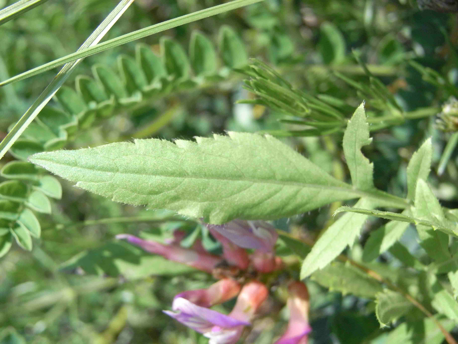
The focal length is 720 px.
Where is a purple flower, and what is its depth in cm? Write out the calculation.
Pixel: (176, 253)
Edges: (117, 235), (217, 263)
Apparent size = √((217 − 117)² + (263 − 235)²) = 104 px
Physical size ≈ 2.2 cm
Distance from the camera = focal length × physical size ÷ apparent size = 720 × 2.2 ÷ 104 = 15.2 cm
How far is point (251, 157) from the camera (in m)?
0.123
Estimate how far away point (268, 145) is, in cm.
12.5
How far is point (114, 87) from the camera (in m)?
0.168
